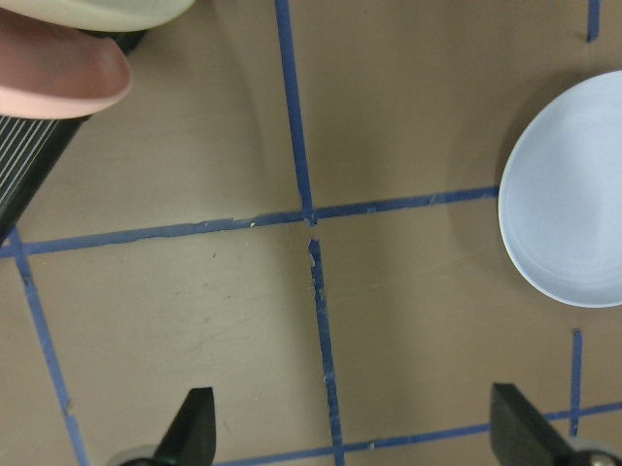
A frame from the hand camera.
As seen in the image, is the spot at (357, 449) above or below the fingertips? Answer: below
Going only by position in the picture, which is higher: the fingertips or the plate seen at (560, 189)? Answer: the plate seen at (560, 189)
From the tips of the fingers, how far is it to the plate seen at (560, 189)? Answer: around 31.7 centimeters
